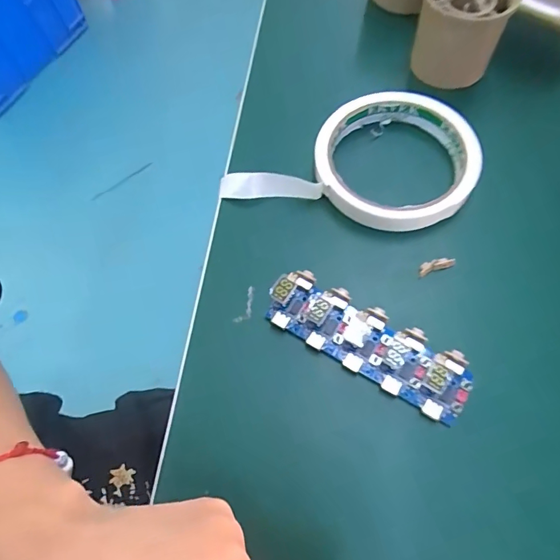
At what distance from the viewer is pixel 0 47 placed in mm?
1066

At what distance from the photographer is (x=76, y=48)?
1.282 m

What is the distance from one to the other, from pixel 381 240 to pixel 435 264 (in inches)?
1.32

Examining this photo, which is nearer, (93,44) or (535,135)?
(535,135)

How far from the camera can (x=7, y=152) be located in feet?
4.300

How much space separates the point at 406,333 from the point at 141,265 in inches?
49.06

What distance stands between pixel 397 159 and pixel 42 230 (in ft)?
4.278

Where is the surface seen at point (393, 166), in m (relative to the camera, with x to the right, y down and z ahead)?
(0.080, -0.080, 0.306)

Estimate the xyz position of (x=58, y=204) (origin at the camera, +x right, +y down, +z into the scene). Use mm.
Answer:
(-695, -237, 1364)

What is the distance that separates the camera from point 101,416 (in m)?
0.414

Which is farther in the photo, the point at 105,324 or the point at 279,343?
the point at 105,324

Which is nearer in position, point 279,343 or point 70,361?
point 279,343

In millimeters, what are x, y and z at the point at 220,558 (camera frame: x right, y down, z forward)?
(-21, 97, 152)

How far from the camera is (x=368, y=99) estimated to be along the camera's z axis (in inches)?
10.71

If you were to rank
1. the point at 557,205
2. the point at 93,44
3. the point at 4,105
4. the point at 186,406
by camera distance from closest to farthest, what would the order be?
1. the point at 186,406
2. the point at 557,205
3. the point at 4,105
4. the point at 93,44

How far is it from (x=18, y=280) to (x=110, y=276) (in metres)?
0.269

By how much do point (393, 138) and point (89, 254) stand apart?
4.036 feet

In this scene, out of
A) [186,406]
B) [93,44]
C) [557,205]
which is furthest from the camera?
[93,44]

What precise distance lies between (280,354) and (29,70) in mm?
1310

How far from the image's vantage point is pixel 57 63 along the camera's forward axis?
4.052 feet

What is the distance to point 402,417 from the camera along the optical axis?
0.220m

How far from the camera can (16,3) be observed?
3.464 ft

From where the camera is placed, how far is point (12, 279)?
130.3 centimetres
